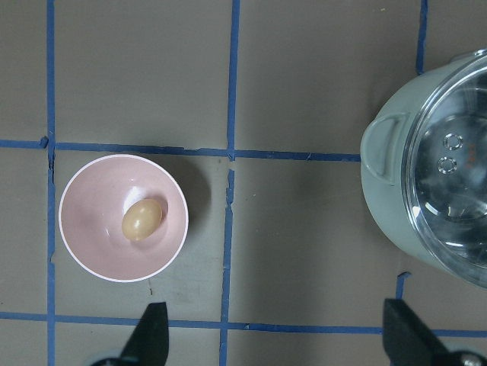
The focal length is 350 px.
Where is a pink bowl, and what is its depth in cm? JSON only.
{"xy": [97, 198], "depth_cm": 45.3}
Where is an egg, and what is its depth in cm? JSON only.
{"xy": [142, 217], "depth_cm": 43.9}
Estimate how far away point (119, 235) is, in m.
0.468
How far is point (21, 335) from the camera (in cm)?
48.8
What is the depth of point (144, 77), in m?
0.460
